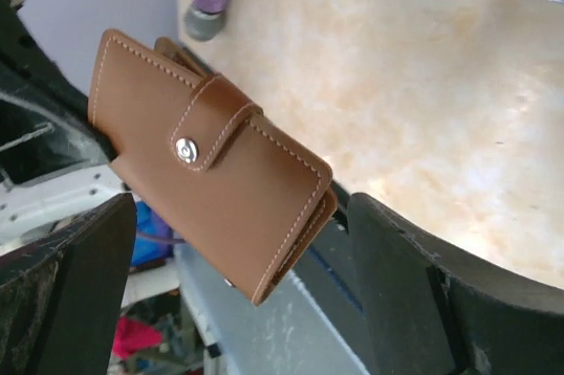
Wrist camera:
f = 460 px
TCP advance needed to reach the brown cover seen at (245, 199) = 1.2 centimetres
